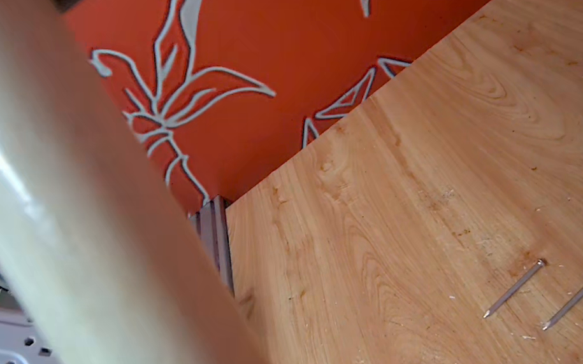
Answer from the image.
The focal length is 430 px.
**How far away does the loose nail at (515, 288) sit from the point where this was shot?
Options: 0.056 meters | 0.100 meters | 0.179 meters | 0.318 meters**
0.318 meters

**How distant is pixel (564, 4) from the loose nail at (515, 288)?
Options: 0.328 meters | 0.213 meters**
0.328 meters

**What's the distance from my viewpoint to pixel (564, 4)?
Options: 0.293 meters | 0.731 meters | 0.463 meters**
0.463 meters

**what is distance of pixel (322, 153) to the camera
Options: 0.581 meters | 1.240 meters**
0.581 meters

